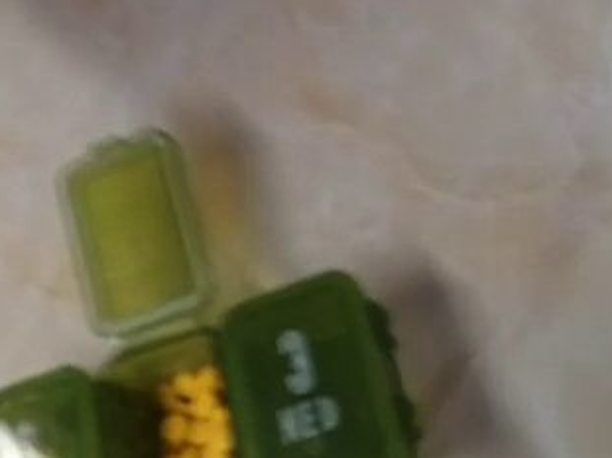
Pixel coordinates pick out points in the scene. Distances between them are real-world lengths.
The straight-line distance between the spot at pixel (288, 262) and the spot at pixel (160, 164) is 1.4 inches.
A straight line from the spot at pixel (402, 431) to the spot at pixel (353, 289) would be 1.1 inches long.
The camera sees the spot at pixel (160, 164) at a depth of 8.2 inches.
